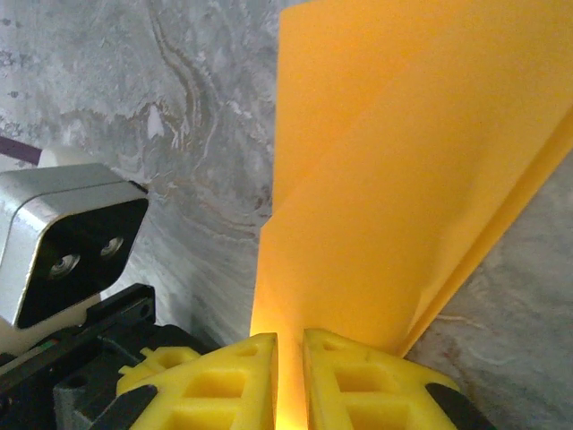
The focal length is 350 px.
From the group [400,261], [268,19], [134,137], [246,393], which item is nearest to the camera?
[246,393]

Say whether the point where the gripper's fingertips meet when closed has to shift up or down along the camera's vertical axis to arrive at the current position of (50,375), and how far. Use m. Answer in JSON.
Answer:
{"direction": "down", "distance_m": 0.017}

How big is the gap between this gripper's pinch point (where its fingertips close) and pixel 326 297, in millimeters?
17

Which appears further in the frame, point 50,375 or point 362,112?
point 50,375

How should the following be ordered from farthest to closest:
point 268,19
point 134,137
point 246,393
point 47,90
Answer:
point 47,90
point 134,137
point 268,19
point 246,393

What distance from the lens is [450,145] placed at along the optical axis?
7.1 centimetres

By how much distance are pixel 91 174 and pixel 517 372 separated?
0.125 m

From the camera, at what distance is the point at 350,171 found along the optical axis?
8.8 centimetres

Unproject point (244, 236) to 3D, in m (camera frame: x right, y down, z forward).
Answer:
(-0.016, 0.008, 0.134)

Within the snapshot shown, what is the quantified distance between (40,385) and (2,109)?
0.678 meters

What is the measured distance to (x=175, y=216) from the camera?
177 millimetres

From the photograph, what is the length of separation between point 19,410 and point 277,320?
0.269 ft

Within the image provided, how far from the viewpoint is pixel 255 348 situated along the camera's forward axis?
0.079 metres

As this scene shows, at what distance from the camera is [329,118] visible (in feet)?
0.308

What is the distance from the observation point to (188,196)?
16.5 centimetres

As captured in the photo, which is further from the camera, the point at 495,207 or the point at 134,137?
the point at 134,137

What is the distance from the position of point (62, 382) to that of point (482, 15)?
152 mm

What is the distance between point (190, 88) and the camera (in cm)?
15.4

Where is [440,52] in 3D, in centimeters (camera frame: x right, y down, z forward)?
(3.1, -3.3, 7.0)

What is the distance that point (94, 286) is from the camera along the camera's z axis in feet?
0.399

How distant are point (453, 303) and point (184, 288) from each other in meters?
0.136

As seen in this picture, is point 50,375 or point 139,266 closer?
point 50,375

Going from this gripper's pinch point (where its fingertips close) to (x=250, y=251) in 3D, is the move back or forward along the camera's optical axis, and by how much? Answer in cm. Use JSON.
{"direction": "forward", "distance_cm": 3.9}

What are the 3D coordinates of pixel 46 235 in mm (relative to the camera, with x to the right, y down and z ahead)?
(-61, 5, 88)

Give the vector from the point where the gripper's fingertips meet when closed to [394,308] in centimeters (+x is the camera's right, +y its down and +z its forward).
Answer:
(2.5, -1.3, -0.9)

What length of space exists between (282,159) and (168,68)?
0.096 metres

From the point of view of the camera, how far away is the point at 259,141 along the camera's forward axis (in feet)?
0.399
